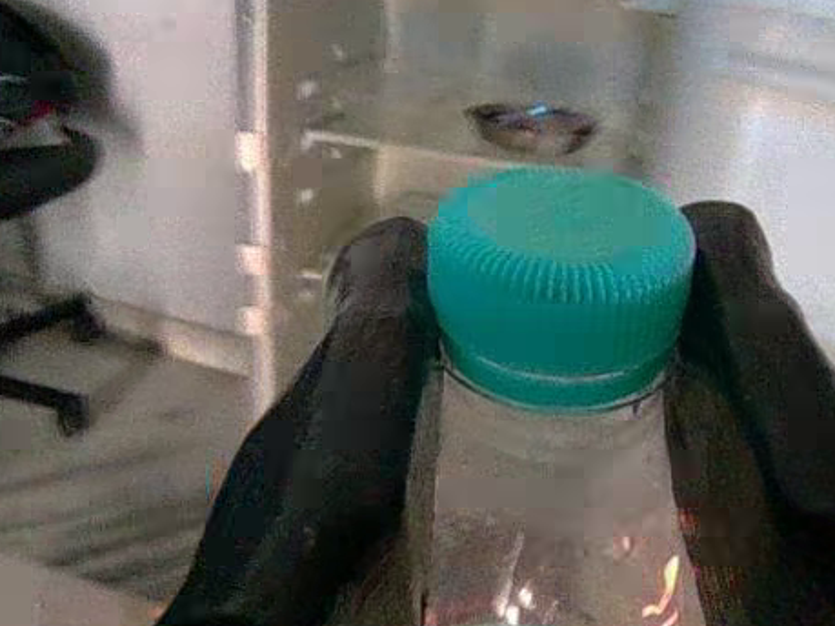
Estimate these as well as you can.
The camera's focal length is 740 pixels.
Advising a photographer using on-camera flash on two matching objects: which risks being overexposed, the ribbed teal cap @ column 559, row 268 or the bottle @ column 559, row 581?

the ribbed teal cap

If the lens is focused on the ribbed teal cap @ column 559, row 268, should I tell the photographer to turn the focus nearer or farther to sharpen the bottle @ column 559, row 581?

farther

If the arm reached for the image centre instead of the bottle @ column 559, row 581, which way would it need to shift to reach the bottle @ column 559, row 581, right or left?

right

Which side should I shove the ribbed teal cap @ column 559, row 268 from, right or left, so it slides out of the frame across the more distant side edge?

right

